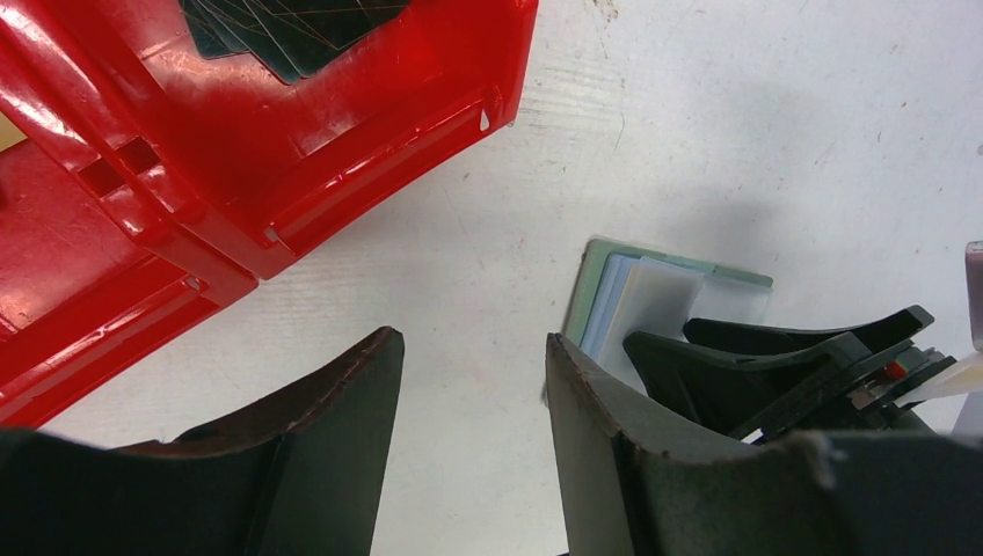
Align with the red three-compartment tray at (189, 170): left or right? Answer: My answer: left.
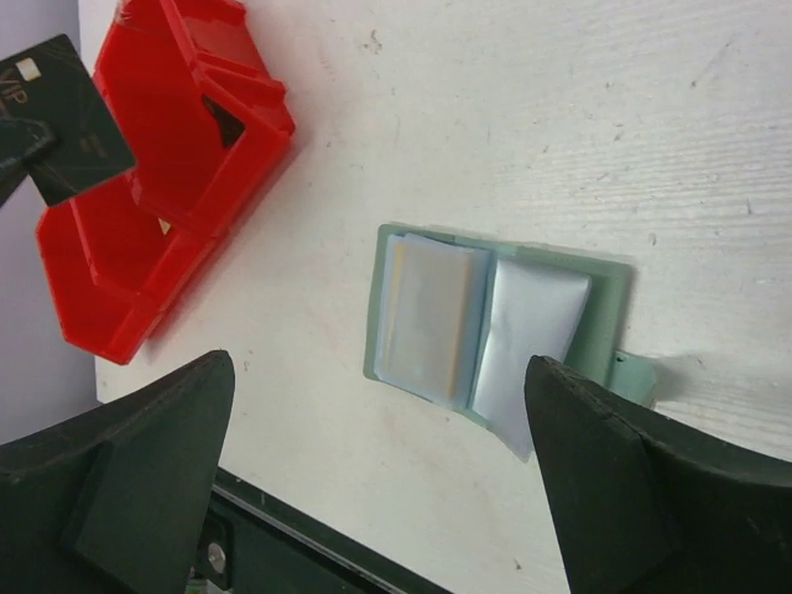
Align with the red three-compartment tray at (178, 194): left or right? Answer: My answer: left.
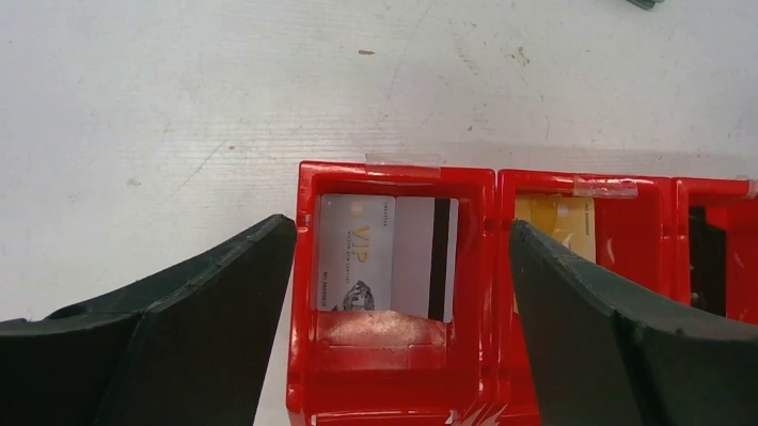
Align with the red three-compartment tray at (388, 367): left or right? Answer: My answer: left.
